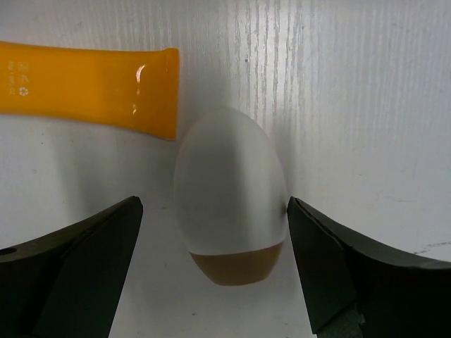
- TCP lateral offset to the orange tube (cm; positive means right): -4.4
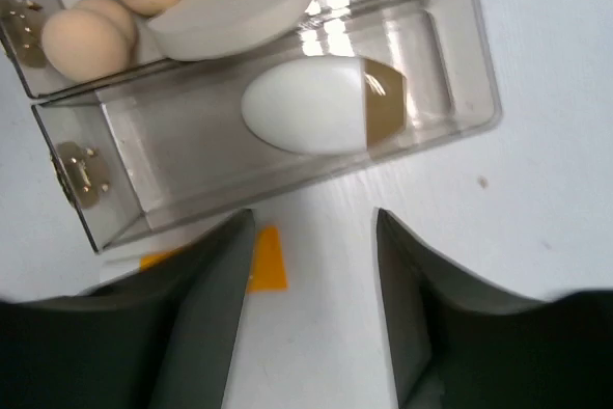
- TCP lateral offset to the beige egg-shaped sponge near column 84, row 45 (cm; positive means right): -11.6
